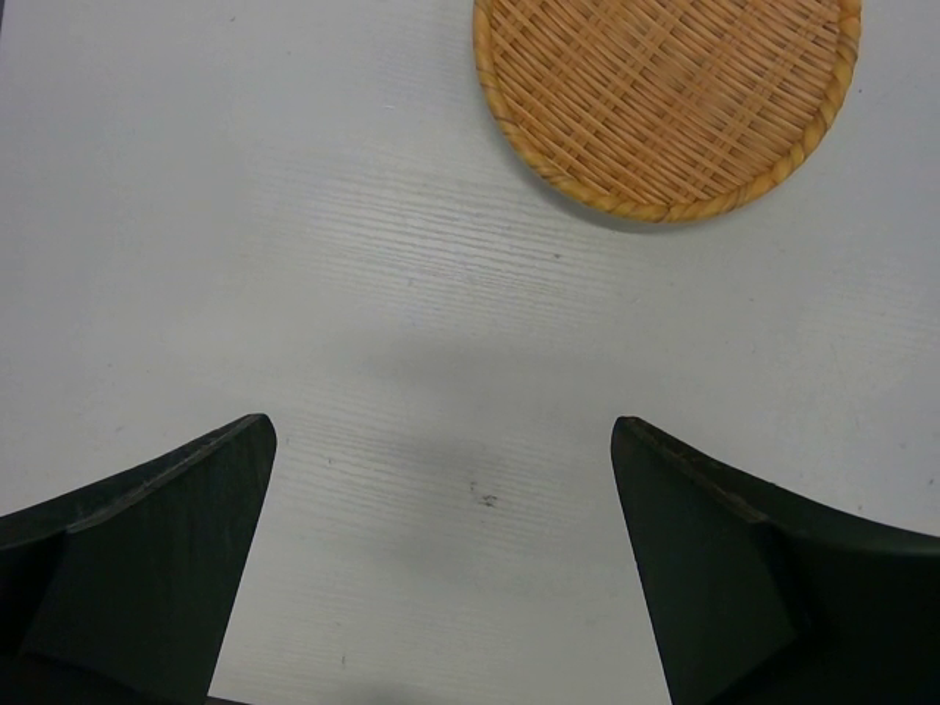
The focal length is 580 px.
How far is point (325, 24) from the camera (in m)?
0.280
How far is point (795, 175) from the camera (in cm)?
28.3
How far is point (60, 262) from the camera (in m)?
0.289
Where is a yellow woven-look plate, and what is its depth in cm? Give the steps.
Position in the image: (657, 110)
Opposite edges: (492, 110), (837, 110)
Size in pixels = 837 − 492 = 345 px
Actual size ≈ 15.8 cm
Distance from the camera = focal length × actual size / size in pixels = 580 × 15.8 / 345 = 26.6 cm
